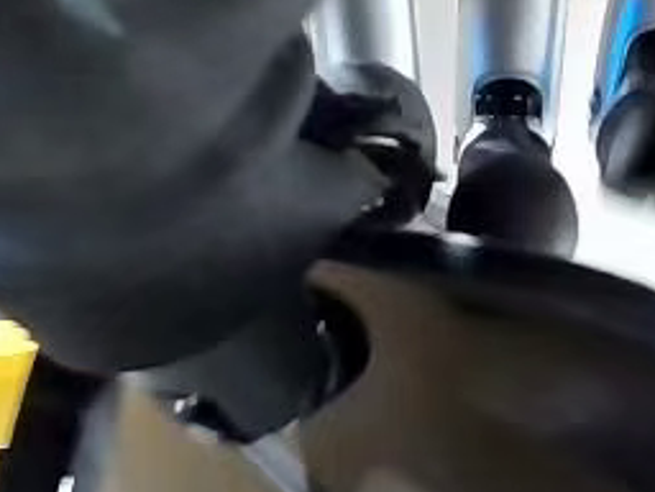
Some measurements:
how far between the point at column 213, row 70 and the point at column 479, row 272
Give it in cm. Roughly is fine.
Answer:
3
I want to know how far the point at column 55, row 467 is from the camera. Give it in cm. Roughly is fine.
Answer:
18
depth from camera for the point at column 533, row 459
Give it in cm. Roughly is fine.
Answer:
6
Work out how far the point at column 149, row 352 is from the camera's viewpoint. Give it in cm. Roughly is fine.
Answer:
8
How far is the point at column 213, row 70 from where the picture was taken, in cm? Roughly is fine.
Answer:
7
